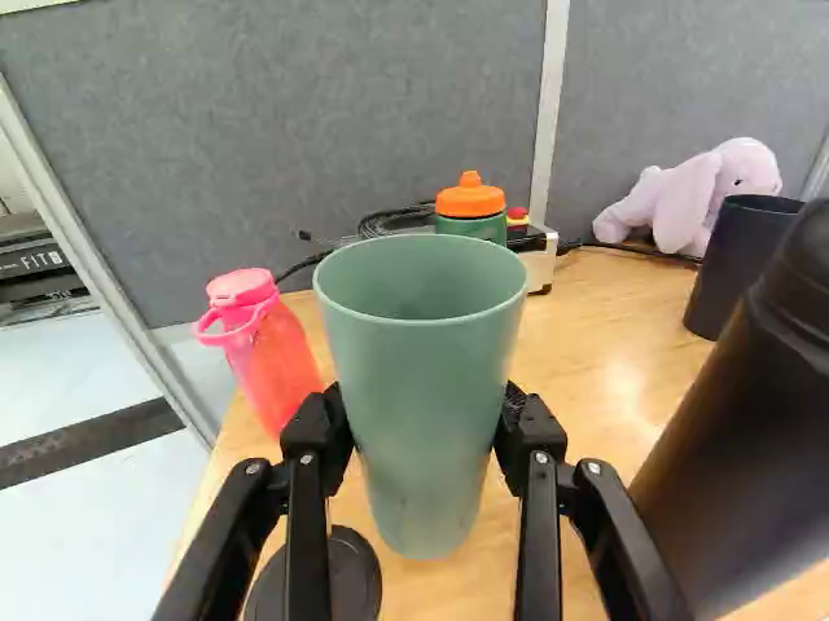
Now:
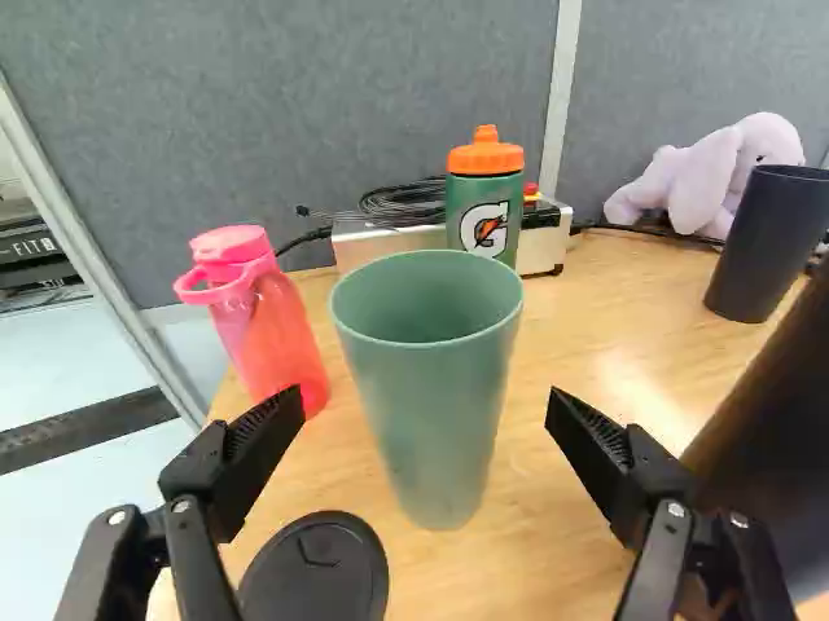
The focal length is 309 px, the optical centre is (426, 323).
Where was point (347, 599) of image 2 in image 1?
[347, 605]
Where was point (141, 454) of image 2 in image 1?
[150, 465]
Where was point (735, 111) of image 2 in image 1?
[719, 130]
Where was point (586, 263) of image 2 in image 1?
[573, 282]
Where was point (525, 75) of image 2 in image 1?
[513, 105]
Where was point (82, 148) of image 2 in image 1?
[96, 180]
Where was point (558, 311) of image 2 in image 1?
[546, 330]
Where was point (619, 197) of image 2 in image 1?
[607, 215]
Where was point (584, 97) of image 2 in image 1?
[571, 123]
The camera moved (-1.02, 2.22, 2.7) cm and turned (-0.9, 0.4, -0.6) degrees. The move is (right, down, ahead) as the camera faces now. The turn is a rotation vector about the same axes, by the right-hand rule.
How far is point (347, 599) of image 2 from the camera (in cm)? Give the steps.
Match in image 1: (347, 605)
Lens distortion: small
Corrected for the turn = (347, 605) rotated by (0.9, -0.4, 0.6) degrees = (343, 596)
Disparity in x = 343 - 347 = -4 px, too small to triangulate
Depth by eye ~ 17.7 cm
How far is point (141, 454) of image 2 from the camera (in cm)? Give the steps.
Match in image 1: (150, 465)
Lens distortion: small
Corrected for the turn = (150, 465) rotated by (0.9, -0.4, 0.6) degrees = (147, 457)
Disparity in x = 147 - 141 = 6 px, too small to triangulate
Depth by eye ~ 105.5 cm
